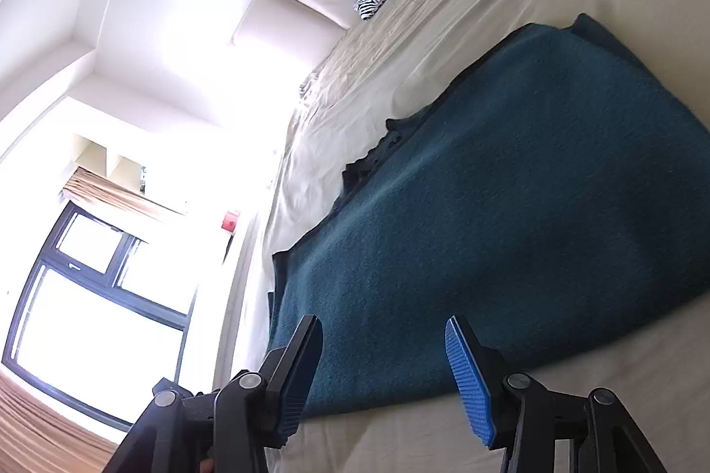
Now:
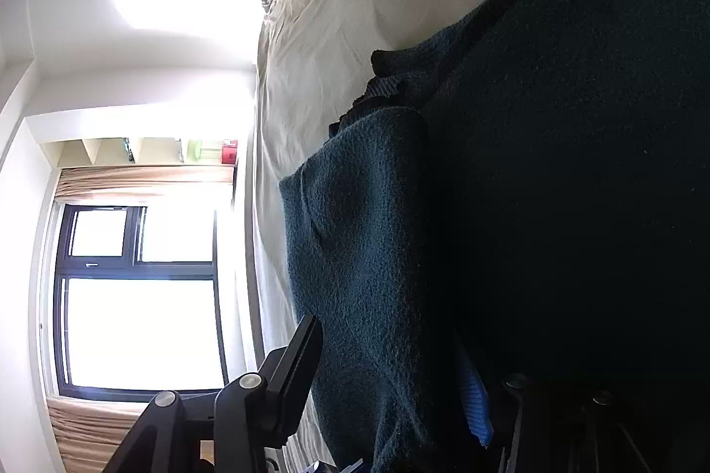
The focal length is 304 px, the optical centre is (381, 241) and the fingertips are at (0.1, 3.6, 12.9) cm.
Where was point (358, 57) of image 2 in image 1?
[377, 128]
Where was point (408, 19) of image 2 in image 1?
[409, 105]
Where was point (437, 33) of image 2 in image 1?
[421, 109]
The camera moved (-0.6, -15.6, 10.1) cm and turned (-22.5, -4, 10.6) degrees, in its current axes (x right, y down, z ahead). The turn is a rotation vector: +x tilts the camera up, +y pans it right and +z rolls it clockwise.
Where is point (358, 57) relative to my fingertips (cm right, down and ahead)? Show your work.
In image 1: (377, 128)
Lens distortion: too large to triangulate
Estimated depth ≈ 23.6 cm
Right of the camera ≈ -2.1 cm
Down from the camera ≈ -16.5 cm
From the fingertips = (right, down, depth) − fingertips = (-2.1, -16.5, 23.6) − (0.1, 3.6, 12.9) = (-2.2, -20.1, 10.7) cm
If I closed now, would that point be between the fingertips? no
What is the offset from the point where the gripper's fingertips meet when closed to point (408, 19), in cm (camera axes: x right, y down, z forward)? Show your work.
In image 1: (409, 105)
Lens distortion: too large to triangulate
Estimated depth ≈ 17.0 cm
Right of the camera ≈ 1.9 cm
Down from the camera ≈ -15.5 cm
From the fingertips = (right, down, depth) − fingertips = (1.9, -15.5, 17.0) − (0.1, 3.6, 12.9) = (1.8, -19.1, 4.1) cm
If I closed now, would that point be between the fingertips? no
